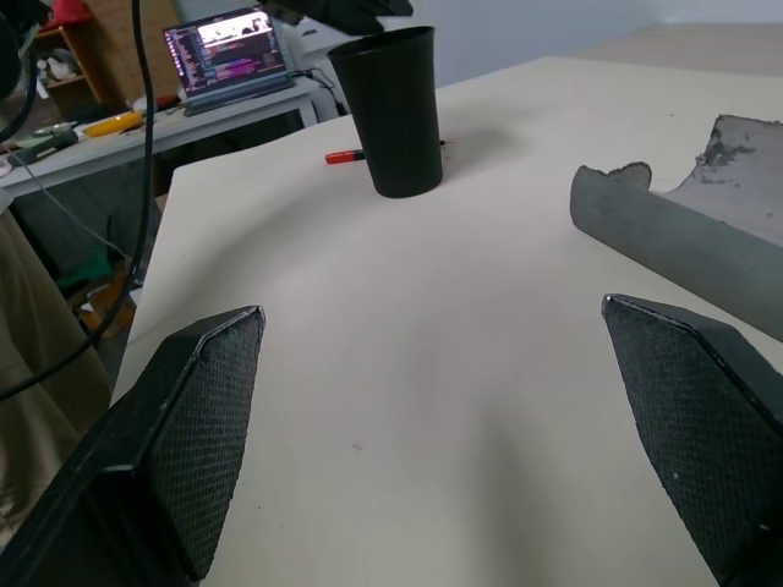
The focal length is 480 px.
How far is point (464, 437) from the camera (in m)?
0.197
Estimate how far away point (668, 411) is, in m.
0.079
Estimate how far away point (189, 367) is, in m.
0.069
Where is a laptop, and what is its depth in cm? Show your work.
Position in the image: (229, 55)
Endpoints: (177, 72), (280, 44)
Span in pixels = √((280 − 177)² + (72 − 44)²) = 107 px
Actual span ≈ 30.8 cm
Depth = focal length × actual span / span in pixels = 480 × 30.8 / 107 = 138.2 cm
